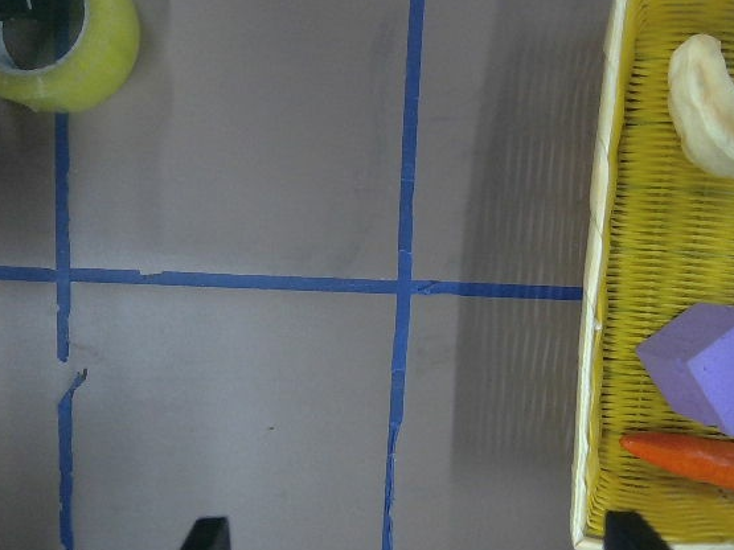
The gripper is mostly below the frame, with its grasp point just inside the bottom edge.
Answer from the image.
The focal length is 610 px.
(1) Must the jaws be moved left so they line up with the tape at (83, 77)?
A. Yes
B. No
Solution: A. Yes
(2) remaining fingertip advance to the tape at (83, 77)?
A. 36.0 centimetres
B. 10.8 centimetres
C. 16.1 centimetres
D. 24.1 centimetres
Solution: D. 24.1 centimetres
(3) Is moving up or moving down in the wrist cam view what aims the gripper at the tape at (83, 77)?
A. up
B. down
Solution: A. up
